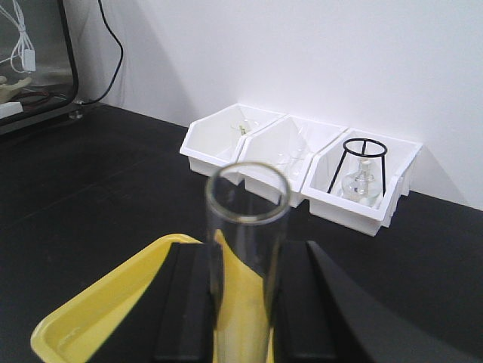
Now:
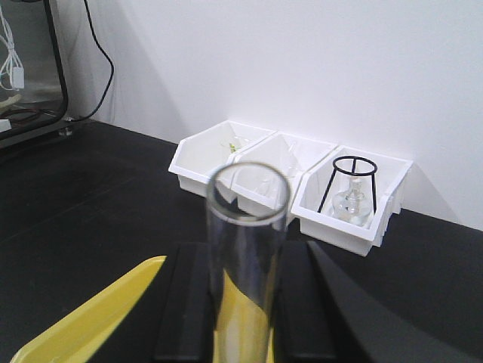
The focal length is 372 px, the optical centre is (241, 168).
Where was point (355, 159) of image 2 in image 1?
[365, 141]
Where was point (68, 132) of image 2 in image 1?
[78, 115]
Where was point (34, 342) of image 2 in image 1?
[55, 312]
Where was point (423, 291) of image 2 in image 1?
[431, 269]
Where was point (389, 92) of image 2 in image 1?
[400, 74]
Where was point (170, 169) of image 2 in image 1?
[181, 151]
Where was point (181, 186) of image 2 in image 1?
[192, 168]
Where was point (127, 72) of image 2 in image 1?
[136, 56]
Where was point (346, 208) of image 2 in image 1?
[356, 189]
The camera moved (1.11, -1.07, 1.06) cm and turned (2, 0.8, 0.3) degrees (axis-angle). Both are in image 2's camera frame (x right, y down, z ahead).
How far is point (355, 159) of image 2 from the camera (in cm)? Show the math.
Same point in image 1: (365, 141)
Lens distortion: small
With the camera's turn undone = (365, 141) rotated by (-2, -0.8, -0.3) degrees = (359, 153)
Shift in y = 153 − 159 = -6 px, too small to triangulate
Depth ≈ 73.9 cm
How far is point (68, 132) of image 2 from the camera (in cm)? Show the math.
Same point in image 1: (78, 115)
Lens distortion: small
With the camera's turn undone = (78, 115) rotated by (-2, -0.8, -0.3) degrees = (72, 129)
Shift in x = 72 − 68 = 4 px, too small to triangulate
Depth ≈ 119.8 cm
